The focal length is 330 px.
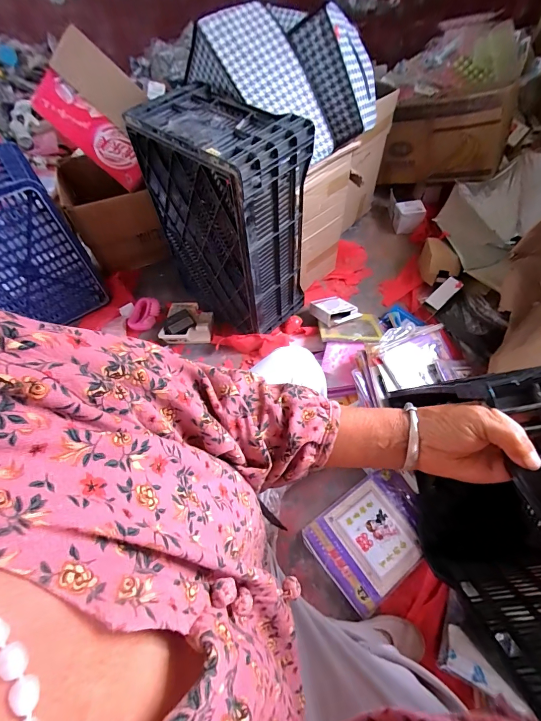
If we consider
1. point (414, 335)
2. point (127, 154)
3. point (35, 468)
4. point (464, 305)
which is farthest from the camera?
point (464, 305)

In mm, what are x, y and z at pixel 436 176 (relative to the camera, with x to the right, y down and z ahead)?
(727, -810, 1466)

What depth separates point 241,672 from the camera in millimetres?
188

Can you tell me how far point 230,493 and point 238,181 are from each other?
0.609 m

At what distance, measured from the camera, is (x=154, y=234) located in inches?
47.85

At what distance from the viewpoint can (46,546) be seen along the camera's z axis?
0.132 m

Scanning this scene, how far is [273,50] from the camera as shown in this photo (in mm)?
930

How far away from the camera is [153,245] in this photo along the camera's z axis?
1.236 m

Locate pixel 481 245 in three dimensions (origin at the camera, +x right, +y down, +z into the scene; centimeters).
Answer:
(86.0, -46.8, 135.9)

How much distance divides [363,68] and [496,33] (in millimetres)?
1615

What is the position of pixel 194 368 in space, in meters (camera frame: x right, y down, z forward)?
(-0.067, 0.007, 0.294)

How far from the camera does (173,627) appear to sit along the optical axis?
0.156 metres

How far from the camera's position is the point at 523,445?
247 mm

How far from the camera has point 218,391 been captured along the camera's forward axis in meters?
0.304

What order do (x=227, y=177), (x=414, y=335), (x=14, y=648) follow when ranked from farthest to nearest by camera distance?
1. (x=414, y=335)
2. (x=227, y=177)
3. (x=14, y=648)

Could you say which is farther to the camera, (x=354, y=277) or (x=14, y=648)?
(x=354, y=277)

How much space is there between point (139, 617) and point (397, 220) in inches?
62.72

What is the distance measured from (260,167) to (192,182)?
17.3 cm

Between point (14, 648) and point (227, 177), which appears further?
point (227, 177)

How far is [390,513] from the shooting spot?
31.78 inches

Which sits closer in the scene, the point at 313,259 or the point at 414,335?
the point at 414,335

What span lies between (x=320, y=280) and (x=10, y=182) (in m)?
0.969

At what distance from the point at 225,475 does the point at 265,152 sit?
682 millimetres
